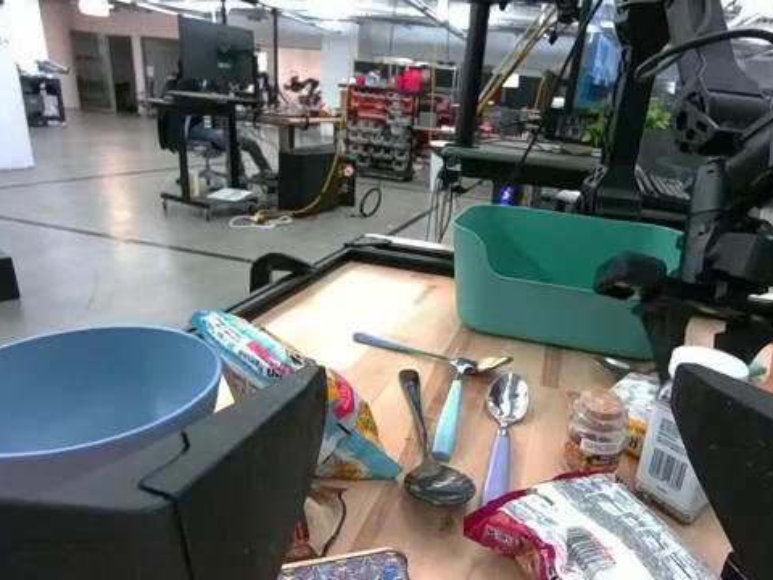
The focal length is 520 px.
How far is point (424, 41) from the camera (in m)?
4.791
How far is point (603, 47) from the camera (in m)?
1.406
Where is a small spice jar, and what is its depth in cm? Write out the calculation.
Pixel: (598, 424)
Edge pixels: (567, 431), (627, 431)
Span in the image = 627 − 567 = 60 px
True span ≈ 4.0 cm
Distance from the camera = focal length × true span / span in the image = 520 × 4.0 / 60 = 34.7 cm
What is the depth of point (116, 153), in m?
5.560
